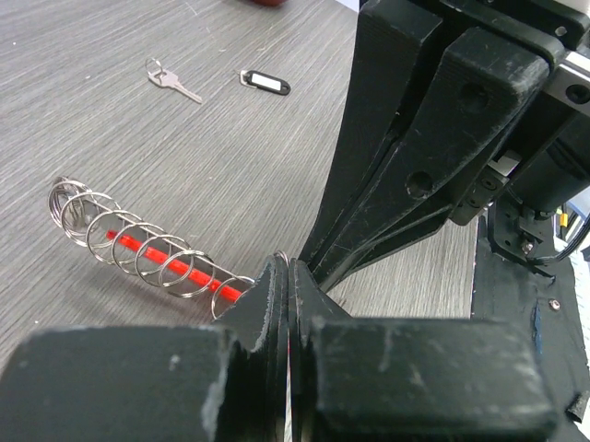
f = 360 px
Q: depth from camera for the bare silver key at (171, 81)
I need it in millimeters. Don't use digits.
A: three hundred twenty-seven millimetres
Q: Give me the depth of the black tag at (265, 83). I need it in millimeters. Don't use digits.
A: three hundred sixty-seven millimetres
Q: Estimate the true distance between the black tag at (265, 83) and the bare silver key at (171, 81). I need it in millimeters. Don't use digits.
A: ninety-two millimetres
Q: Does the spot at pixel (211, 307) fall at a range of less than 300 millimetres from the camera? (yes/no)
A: yes
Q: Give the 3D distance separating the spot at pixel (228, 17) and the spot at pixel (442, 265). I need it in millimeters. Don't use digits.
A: three hundred sixty-seven millimetres
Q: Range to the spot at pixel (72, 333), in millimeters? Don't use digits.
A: thirty-four millimetres
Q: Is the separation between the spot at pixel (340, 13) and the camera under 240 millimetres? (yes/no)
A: no
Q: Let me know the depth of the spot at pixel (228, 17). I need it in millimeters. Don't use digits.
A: four hundred twenty-six millimetres
